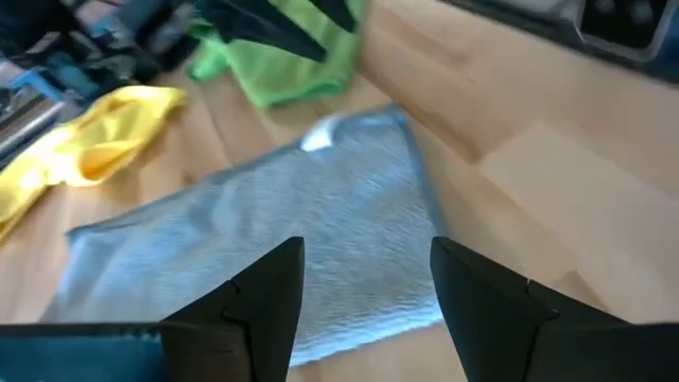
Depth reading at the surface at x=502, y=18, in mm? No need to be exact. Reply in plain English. The z-distance from the camera to the surface at x=502, y=18 is 250 mm.
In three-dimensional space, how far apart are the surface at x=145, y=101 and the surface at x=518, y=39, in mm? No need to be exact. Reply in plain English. A string stretched from the surface at x=145, y=101 to the surface at x=518, y=39 would measure 394 mm.
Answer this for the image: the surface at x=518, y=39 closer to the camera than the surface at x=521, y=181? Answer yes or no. no
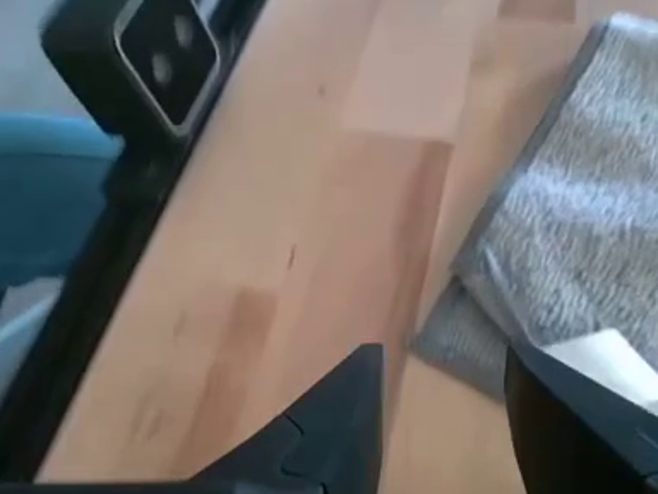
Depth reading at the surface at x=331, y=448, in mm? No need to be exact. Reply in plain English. The z-distance from the camera to the surface at x=331, y=448 is 64 mm.
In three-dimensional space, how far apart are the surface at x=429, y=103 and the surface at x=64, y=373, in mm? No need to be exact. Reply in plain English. A string stretched from the surface at x=429, y=103 to the surface at x=64, y=373 would measure 151 mm.
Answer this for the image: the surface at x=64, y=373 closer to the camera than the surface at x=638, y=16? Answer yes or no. yes
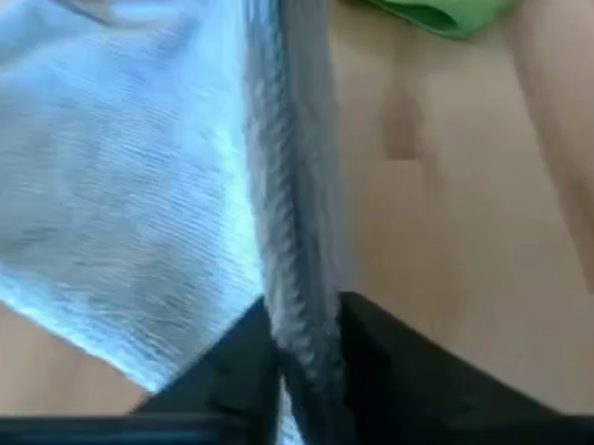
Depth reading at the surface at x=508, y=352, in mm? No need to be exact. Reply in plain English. The z-distance from the camera to the surface at x=508, y=352 is 145 mm.
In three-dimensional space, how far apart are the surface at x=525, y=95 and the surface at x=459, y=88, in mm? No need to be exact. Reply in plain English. A string stretched from the surface at x=525, y=95 to the surface at x=459, y=88 would measure 26 mm.
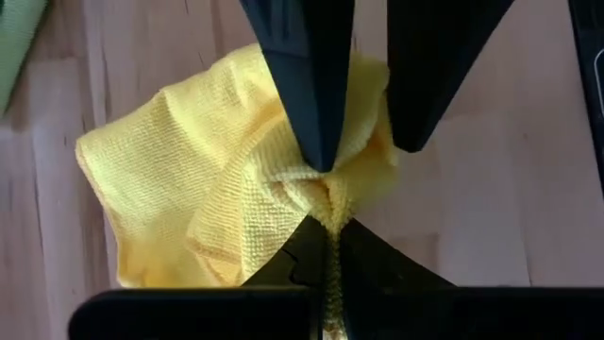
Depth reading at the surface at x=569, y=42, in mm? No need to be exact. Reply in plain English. The z-distance from the camera to the surface at x=569, y=42 is 192 mm.
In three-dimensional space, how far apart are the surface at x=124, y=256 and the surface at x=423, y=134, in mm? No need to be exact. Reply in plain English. A string stretched from the surface at x=124, y=256 to the surface at x=423, y=134 would measure 181 mm.
